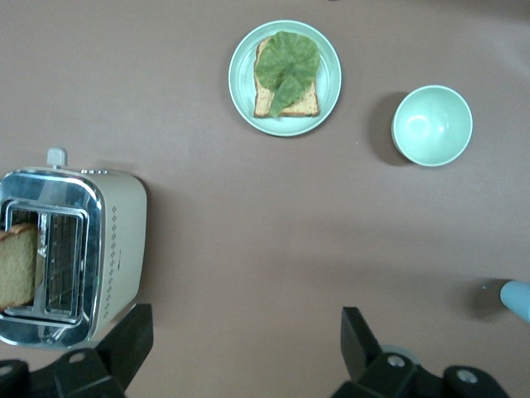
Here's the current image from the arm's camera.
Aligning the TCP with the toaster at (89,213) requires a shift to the left.
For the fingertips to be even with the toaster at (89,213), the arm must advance 267 mm.
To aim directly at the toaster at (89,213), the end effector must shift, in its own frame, up.
